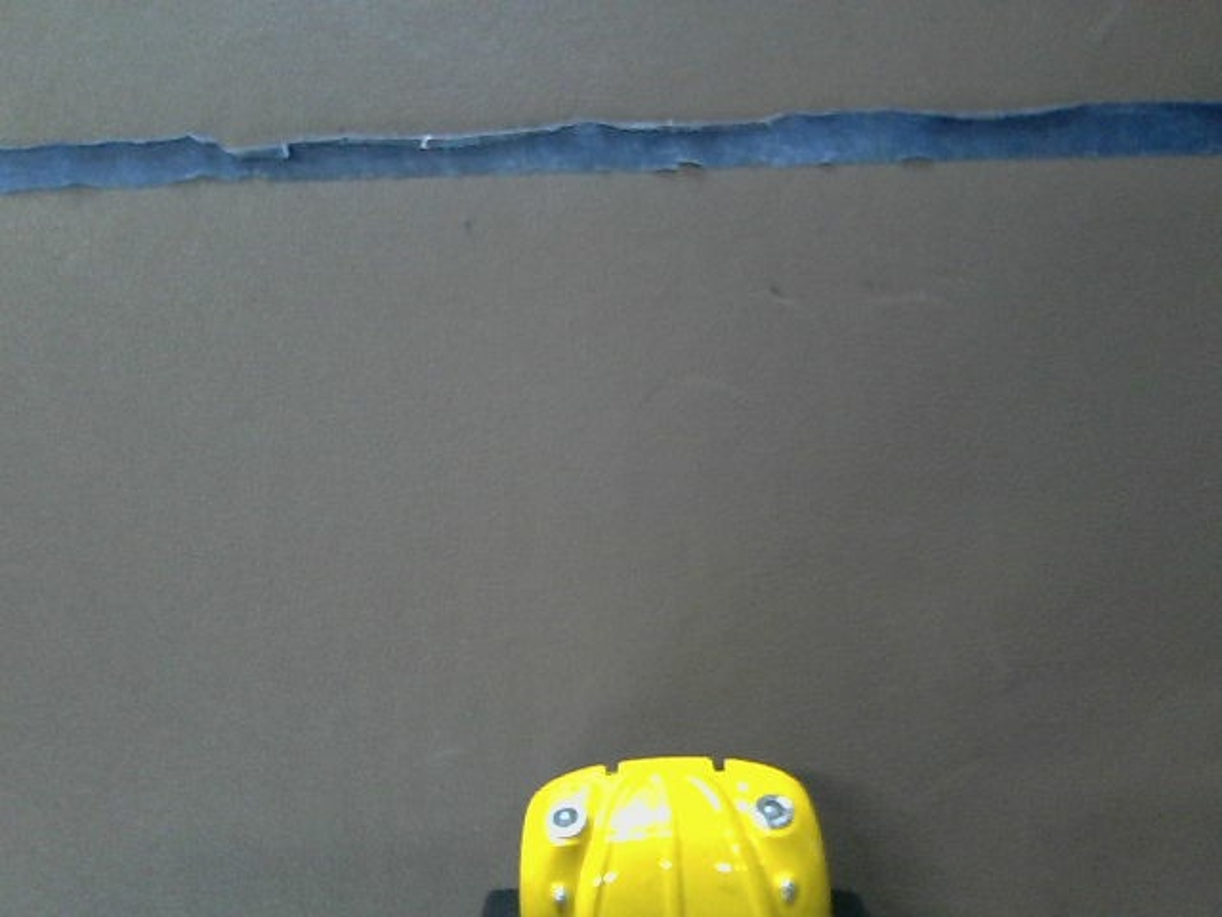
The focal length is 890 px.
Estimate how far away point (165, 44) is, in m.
0.168
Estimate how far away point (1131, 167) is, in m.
0.159
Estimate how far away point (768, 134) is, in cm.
16.2
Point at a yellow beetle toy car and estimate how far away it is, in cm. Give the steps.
Position in the image: (652, 835)
Edges: (522, 836), (820, 836)
Size in pixels = 820 - 522 = 298 px
True size ≈ 4.3 cm
Distance from the camera = focal length * true size / size in pixels = 890 * 4.3 / 298 = 12.8 cm
